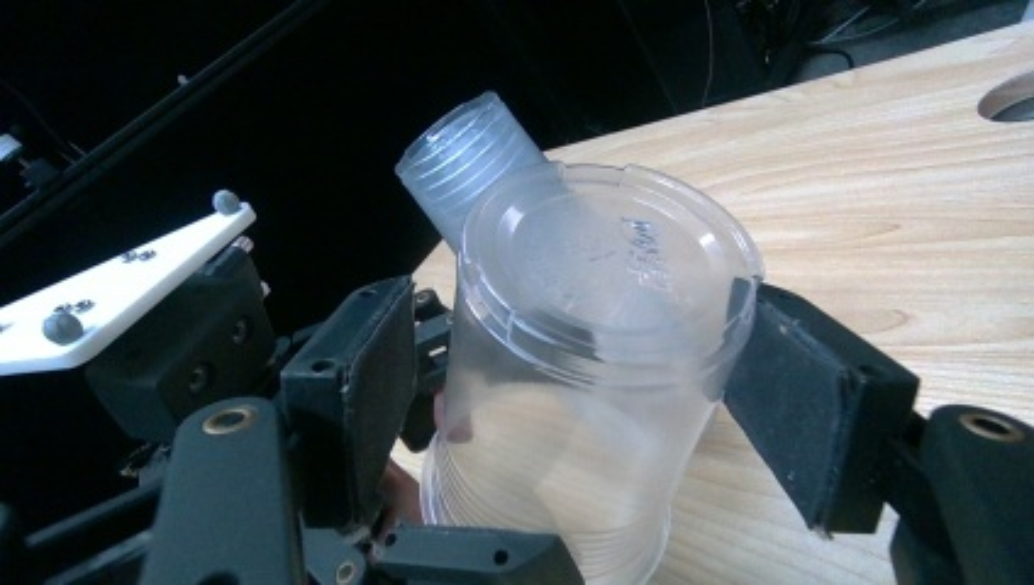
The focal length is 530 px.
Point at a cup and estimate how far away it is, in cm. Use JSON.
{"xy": [476, 145], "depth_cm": 18.9}
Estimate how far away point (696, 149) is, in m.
0.466
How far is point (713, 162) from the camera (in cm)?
43.6
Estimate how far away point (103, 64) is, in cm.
88.8
